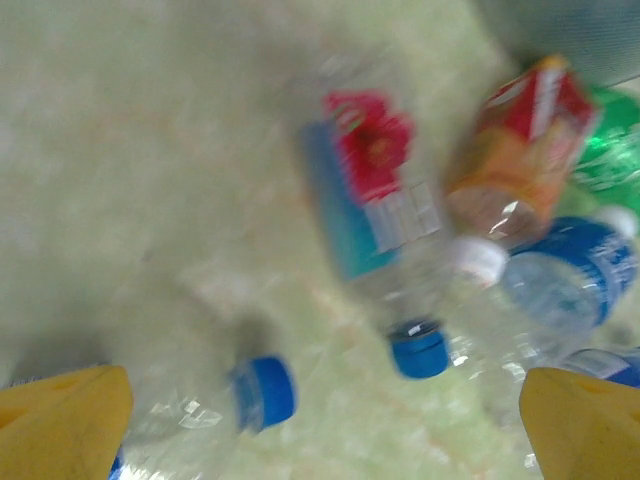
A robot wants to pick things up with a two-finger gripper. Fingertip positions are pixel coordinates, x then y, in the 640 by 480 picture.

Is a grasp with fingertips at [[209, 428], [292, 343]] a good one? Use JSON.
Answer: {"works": true}

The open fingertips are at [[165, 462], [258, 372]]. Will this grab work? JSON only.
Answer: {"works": false, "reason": "finger_hits_object"}

